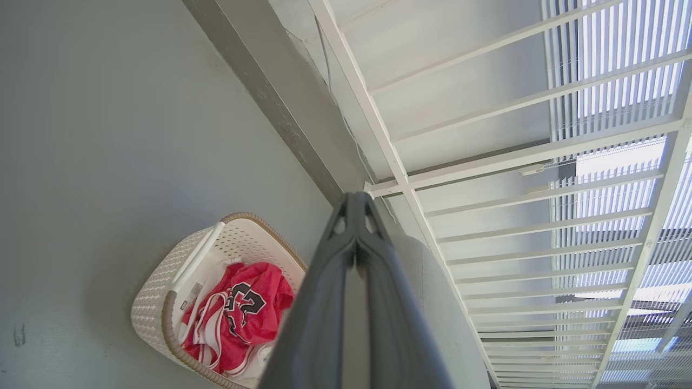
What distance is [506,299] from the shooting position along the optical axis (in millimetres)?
1398

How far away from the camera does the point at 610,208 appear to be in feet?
3.114

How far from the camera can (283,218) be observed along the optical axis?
72.4cm

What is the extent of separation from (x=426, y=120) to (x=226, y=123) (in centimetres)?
74.7

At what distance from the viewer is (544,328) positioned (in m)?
1.425

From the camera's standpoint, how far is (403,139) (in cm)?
88.9

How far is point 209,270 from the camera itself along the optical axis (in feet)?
1.641

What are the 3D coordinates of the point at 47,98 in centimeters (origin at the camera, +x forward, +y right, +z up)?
(34.8, -41.5, 12.3)

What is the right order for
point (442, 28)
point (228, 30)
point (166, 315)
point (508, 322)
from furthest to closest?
point (508, 322)
point (442, 28)
point (228, 30)
point (166, 315)

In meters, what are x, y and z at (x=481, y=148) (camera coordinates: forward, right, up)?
(1.010, 0.529, 0.142)

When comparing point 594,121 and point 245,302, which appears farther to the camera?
point 594,121

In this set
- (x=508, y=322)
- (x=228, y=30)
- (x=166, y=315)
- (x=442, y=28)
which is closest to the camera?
(x=166, y=315)

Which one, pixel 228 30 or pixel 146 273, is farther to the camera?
pixel 228 30

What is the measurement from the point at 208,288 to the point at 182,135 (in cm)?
29.9

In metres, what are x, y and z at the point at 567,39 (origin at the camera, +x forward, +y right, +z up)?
(0.667, 0.590, 0.387)

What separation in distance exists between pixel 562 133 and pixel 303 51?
0.897 m

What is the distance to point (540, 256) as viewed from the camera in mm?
1152

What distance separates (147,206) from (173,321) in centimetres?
19.5

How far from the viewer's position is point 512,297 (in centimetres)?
132.9

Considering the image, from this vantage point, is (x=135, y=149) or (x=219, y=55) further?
(x=219, y=55)

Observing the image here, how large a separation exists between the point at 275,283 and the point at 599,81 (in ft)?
3.086

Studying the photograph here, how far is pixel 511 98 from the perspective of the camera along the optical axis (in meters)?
0.923

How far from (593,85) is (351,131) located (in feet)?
2.541
